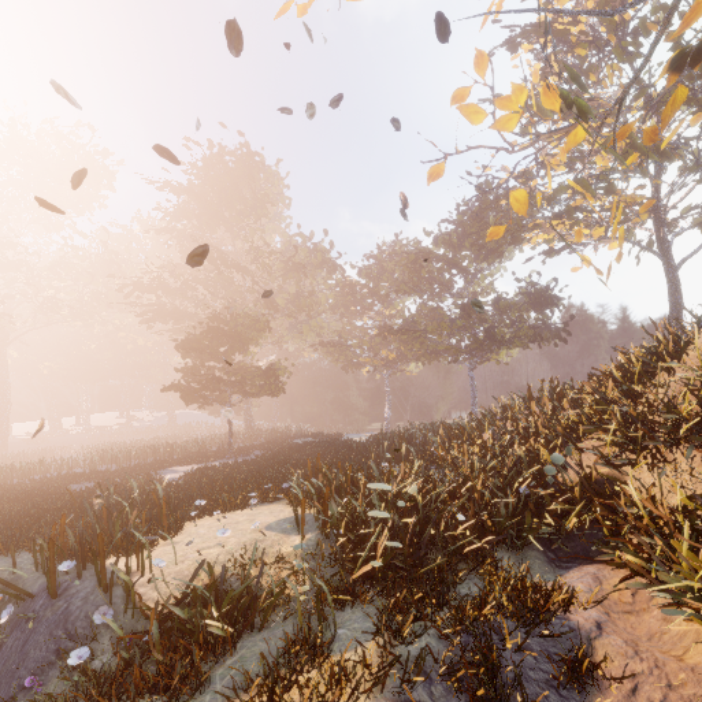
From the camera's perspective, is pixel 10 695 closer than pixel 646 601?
Yes

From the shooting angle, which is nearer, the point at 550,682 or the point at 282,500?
the point at 550,682

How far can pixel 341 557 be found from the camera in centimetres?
742

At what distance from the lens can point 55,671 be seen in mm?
5890

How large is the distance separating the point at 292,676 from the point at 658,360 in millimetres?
10356

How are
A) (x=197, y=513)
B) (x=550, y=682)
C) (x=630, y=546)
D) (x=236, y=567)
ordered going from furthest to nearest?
1. (x=197, y=513)
2. (x=236, y=567)
3. (x=630, y=546)
4. (x=550, y=682)

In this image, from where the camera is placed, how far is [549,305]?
33.7 m

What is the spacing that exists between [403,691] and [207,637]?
280cm

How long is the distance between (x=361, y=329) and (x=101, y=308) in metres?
30.3

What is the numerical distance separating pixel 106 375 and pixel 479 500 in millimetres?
74107

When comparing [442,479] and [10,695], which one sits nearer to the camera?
[10,695]

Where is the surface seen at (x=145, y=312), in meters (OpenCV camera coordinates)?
(-16.05, -2.85, 36.44)

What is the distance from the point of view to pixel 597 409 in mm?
10415

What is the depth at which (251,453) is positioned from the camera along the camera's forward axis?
27.6m

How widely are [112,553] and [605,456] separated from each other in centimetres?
1044

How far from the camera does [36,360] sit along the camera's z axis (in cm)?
6659

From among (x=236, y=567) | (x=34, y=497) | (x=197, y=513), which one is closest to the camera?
(x=236, y=567)

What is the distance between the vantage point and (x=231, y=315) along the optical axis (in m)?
28.4

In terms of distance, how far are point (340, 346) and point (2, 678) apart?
3832cm

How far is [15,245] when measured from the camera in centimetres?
4314

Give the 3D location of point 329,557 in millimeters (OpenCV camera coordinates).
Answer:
(-389, 3879, 7966)

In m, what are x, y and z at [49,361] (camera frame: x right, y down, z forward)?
(-44.04, 1.98, 68.57)

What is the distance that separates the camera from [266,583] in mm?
7888
